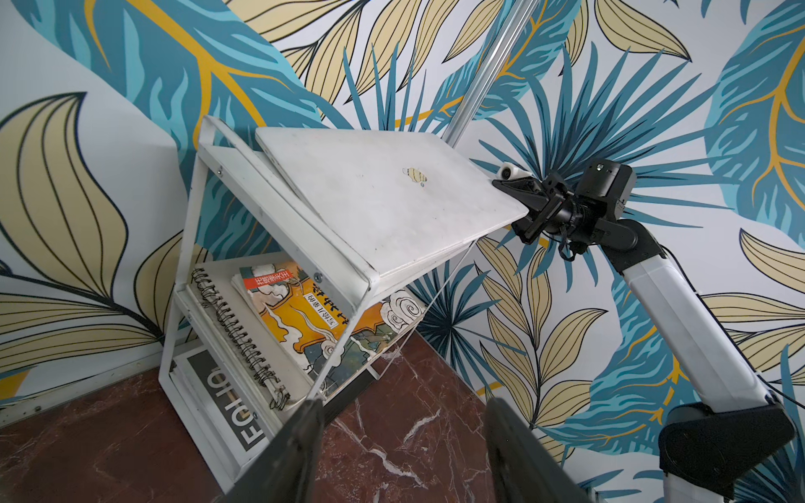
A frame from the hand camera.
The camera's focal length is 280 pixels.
Left or right of the claw is the spiral notebook @ (244, 330)? Left
Question for the scene: gripper goes 22 cm ahead in its facing direction — is the spiral notebook @ (244, 330) still beyond it? (yes/no) No
